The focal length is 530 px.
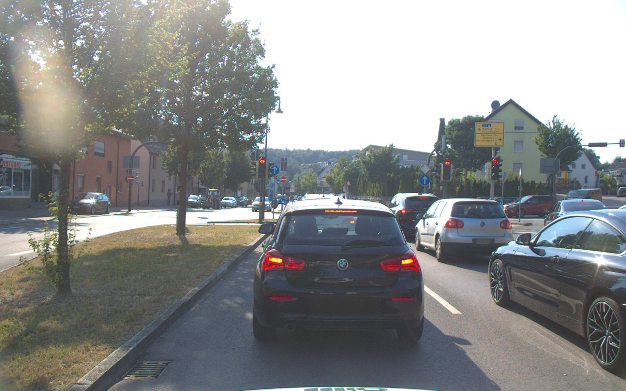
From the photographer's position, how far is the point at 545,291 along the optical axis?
7665 mm

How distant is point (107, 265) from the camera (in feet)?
33.0

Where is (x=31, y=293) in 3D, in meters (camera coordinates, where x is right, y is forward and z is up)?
(-3.92, 7.20, -1.32)

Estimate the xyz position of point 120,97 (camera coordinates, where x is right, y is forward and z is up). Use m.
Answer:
(-2.86, 7.60, 1.31)

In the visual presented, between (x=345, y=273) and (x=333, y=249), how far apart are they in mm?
242

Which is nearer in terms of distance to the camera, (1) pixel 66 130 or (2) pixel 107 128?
(1) pixel 66 130

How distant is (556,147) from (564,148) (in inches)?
192

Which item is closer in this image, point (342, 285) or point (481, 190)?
point (342, 285)

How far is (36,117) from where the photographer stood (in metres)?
6.43

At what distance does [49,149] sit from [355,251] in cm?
3038

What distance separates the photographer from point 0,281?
8.27 m

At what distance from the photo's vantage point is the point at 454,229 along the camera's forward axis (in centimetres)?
1212

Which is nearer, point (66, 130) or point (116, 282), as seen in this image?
point (66, 130)

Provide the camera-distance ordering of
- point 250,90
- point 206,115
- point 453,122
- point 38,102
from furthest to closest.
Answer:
point 453,122
point 250,90
point 206,115
point 38,102

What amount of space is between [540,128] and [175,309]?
6002 cm

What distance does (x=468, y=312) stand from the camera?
23.1 ft

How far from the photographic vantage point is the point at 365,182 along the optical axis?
7602cm

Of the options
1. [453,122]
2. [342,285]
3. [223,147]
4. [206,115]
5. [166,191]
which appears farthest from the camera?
[166,191]

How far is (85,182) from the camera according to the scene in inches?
1789

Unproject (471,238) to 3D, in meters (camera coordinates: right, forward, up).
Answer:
(3.48, 11.90, -1.00)

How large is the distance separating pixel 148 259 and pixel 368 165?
5174 centimetres

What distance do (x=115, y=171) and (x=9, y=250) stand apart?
132 ft

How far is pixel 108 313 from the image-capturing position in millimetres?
5990
